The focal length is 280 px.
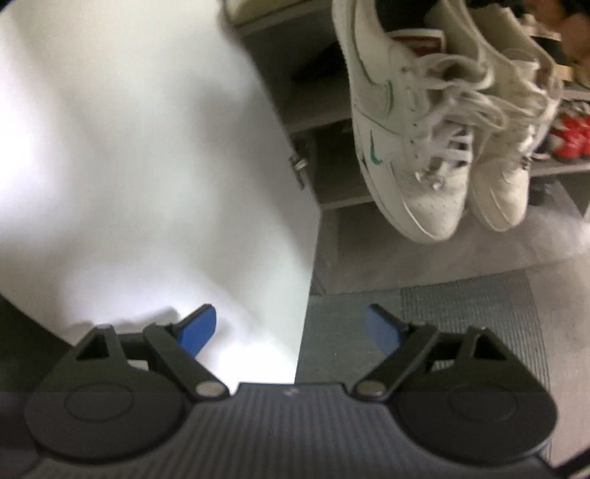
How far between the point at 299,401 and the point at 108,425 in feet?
0.148

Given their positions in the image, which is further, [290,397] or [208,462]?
[290,397]

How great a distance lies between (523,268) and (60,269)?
2.403ft

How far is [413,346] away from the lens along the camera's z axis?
0.079 meters

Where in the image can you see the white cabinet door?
[147,165]

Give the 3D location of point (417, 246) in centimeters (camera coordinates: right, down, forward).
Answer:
(30.5, 0.2, 62.8)

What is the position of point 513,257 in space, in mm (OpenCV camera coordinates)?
(509, 26, 483)

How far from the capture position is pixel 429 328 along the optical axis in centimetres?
9.1

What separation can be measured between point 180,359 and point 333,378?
0.506 meters

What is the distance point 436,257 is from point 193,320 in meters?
0.609

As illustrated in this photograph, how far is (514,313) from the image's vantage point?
1.350ft

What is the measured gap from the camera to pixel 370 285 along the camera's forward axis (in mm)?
615

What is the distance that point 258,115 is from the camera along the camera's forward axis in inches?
13.39

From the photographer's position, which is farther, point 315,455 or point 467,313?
point 467,313

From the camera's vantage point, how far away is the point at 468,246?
56.1cm

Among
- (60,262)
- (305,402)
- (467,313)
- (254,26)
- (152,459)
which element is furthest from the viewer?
(467,313)

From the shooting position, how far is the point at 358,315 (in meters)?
0.577

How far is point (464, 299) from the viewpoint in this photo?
0.488 meters

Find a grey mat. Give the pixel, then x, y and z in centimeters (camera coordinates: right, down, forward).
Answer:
(461, 313), at (34.2, 13.9, 47.3)
